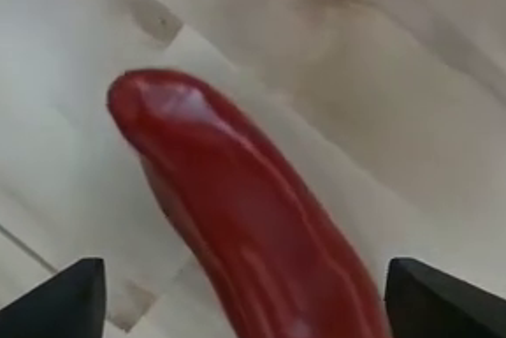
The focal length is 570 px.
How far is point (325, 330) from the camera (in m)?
0.137
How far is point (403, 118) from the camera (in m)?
0.156
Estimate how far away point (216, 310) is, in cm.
17.6
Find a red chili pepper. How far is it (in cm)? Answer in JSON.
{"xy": [260, 275], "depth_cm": 13.7}
